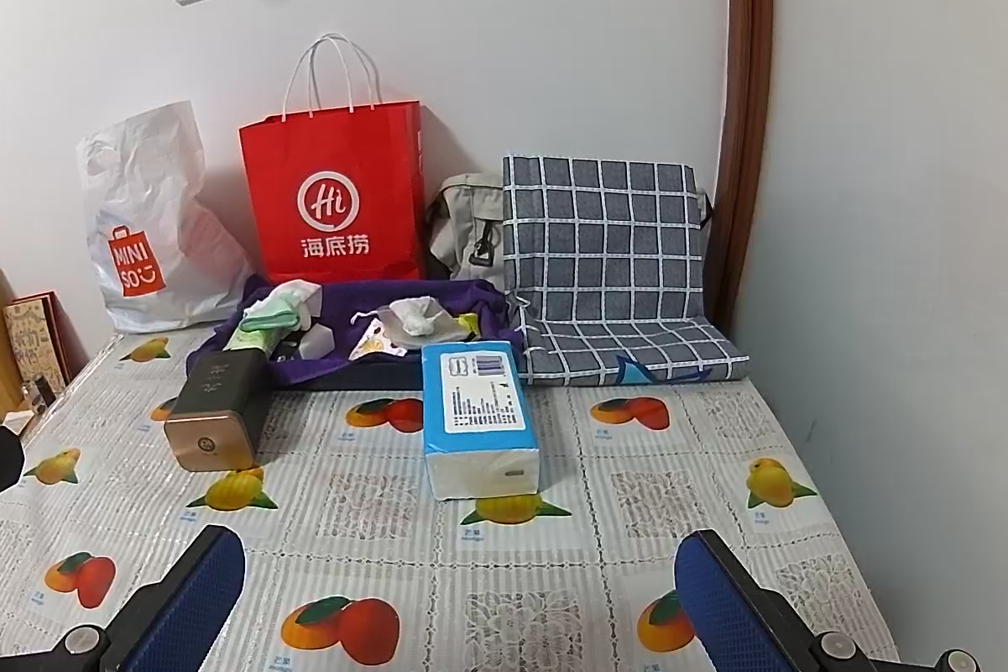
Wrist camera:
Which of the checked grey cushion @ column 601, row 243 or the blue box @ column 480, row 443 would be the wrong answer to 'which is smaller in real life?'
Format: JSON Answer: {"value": "the checked grey cushion"}
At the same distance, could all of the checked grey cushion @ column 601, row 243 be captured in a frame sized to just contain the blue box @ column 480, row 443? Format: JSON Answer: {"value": "no"}
